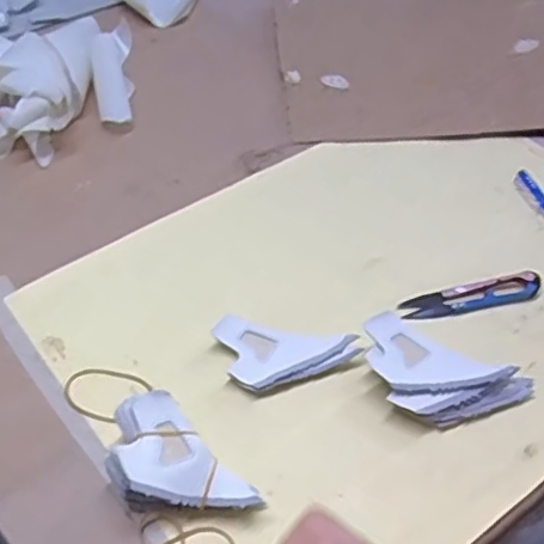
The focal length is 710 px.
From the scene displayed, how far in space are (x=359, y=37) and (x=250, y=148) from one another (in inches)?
5.72

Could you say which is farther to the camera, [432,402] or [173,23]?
[173,23]

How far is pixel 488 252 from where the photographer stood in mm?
528

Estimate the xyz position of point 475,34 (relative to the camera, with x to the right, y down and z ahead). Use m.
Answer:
(0.191, -0.224, 0.691)

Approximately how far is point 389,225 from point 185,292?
159mm

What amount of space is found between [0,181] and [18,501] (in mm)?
289

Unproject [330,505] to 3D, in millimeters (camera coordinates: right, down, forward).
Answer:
(33, 131, 396)

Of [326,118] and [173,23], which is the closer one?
[326,118]

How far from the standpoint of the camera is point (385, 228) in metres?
0.529

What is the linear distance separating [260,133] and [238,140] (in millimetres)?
21

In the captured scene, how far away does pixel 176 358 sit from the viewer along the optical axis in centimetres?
45.2

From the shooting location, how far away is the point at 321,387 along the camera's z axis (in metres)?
0.443

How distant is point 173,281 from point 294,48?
300 mm

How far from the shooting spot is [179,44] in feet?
2.300

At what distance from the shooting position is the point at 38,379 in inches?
17.31

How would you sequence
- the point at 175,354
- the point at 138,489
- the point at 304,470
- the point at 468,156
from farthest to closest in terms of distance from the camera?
the point at 468,156 → the point at 175,354 → the point at 304,470 → the point at 138,489

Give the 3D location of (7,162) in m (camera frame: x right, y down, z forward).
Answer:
(-0.218, -0.091, 0.580)

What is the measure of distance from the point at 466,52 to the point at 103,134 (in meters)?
0.336

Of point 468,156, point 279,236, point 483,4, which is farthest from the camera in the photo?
point 483,4

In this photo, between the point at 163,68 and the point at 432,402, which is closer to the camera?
the point at 432,402

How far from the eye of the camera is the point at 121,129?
607mm

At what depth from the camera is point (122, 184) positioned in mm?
568

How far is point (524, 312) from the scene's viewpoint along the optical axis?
493 millimetres
